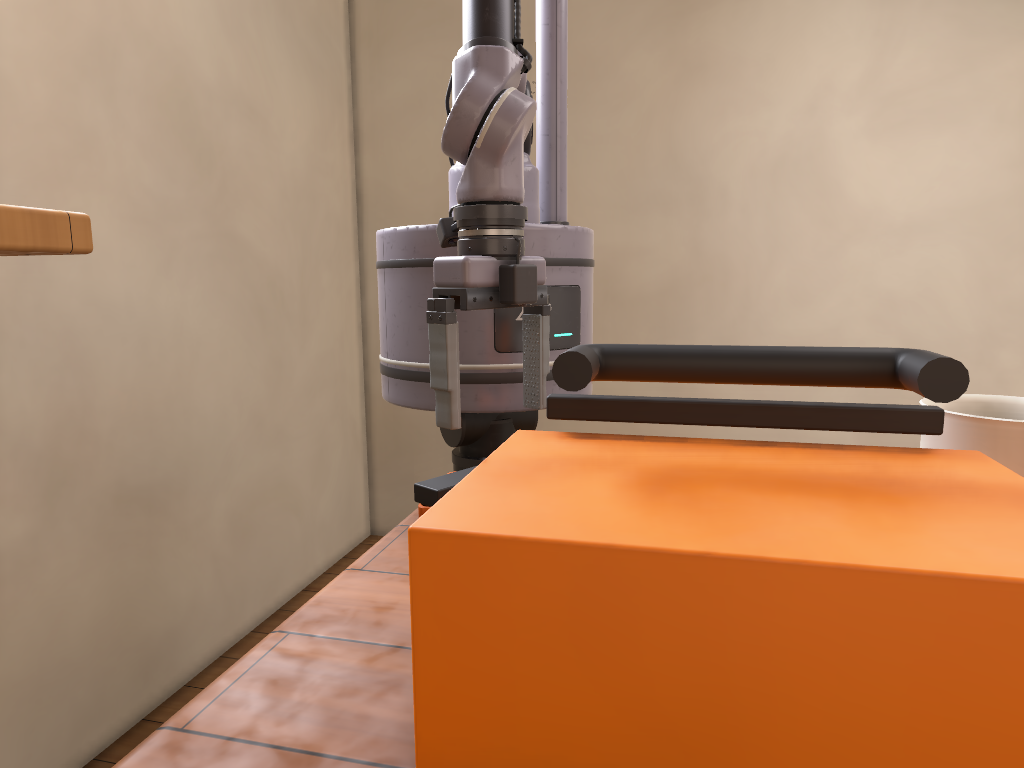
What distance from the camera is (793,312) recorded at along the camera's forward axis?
2111 mm

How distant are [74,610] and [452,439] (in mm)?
863

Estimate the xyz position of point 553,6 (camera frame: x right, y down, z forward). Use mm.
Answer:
(66, -601, 1097)

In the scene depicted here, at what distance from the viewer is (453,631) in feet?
0.880

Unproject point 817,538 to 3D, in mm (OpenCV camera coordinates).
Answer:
(111, 56, 251)

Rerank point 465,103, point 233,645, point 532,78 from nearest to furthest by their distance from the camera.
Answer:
point 465,103, point 233,645, point 532,78

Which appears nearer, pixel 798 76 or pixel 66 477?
pixel 66 477

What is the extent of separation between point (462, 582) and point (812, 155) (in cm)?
212.6

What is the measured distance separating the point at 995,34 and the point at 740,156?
713mm

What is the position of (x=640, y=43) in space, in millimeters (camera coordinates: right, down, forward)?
(393, -1041, 2105)

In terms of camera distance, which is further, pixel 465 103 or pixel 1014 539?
pixel 465 103

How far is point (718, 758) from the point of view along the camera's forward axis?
24.9 centimetres

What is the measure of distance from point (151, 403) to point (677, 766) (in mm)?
1520

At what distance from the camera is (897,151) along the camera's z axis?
1979 millimetres

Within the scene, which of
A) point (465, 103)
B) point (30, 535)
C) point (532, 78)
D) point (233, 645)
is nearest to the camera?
point (465, 103)

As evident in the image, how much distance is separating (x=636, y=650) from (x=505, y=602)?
0.167ft

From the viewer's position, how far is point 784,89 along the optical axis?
202.7 centimetres

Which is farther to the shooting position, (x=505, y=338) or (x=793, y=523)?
(x=505, y=338)

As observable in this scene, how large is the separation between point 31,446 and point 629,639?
1.336m

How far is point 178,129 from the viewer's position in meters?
1.565

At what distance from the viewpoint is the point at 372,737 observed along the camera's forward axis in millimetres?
342

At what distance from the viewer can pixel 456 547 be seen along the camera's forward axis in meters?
0.263

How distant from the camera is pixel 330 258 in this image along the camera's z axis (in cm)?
224.5
